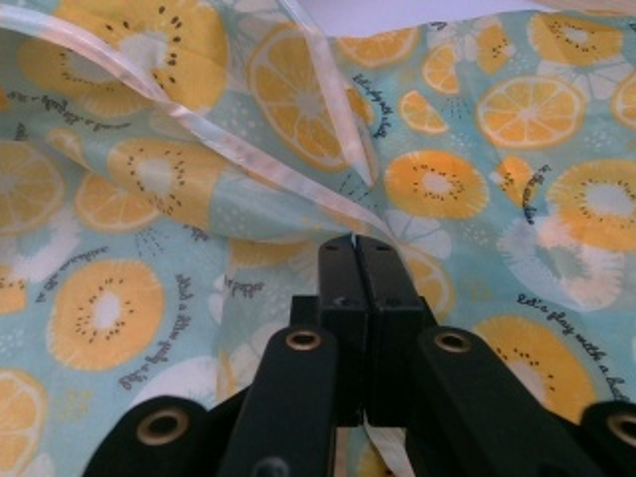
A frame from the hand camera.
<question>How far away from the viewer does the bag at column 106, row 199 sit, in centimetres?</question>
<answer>around 20.3 cm</answer>
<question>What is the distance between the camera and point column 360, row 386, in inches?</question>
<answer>around 3.2 in</answer>
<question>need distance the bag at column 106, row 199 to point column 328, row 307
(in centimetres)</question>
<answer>around 16.5 cm</answer>
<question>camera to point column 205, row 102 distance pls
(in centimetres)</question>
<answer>around 16.0 cm</answer>
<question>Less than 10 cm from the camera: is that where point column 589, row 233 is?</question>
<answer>no</answer>
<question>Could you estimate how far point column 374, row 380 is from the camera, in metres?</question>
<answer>around 0.079 m</answer>
